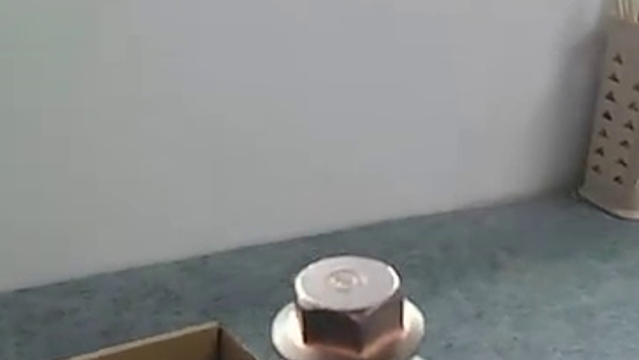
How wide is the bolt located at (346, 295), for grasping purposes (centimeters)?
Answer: Probably around 1.6 centimeters.
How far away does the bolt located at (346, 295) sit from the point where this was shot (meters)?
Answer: It's 0.114 meters away.
